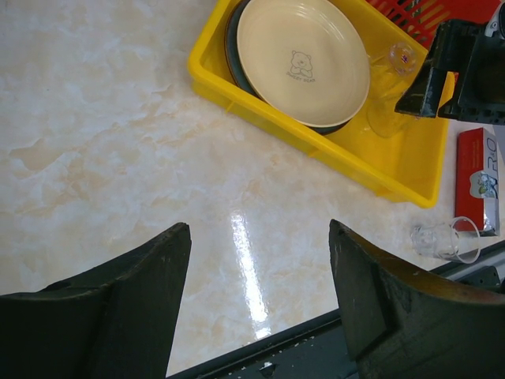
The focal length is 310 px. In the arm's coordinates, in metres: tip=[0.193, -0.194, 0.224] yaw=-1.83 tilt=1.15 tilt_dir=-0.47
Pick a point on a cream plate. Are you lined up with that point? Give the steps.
Cream plate: at (304, 59)
Spot straight below the gripper: (179, 248)
Offset right in the image ≈ 0.150 m
Offset up in the image ≈ 0.261 m
Image right, in the arm's axes = (cos(yaw), sin(yaw)) = (cos(-1.83), sin(-1.83)) = (-0.256, -0.967)
Image up, in the arm's axes = (-sin(yaw), cos(yaw)) = (0.967, -0.256)
Move = offset right × image right + offset up × image up = 0.150 × (-0.256, -0.967) + 0.261 × (0.967, -0.256) = (0.214, -0.212) m
Goal = tip + move = (0.193, -0.194) + (0.214, -0.212) = (0.407, -0.406) m
Length of the move = √(0.214² + (-0.212)²) = 0.301 m
Lined up (within 0.02 m)? 0.301 ≥ 0.02, so no
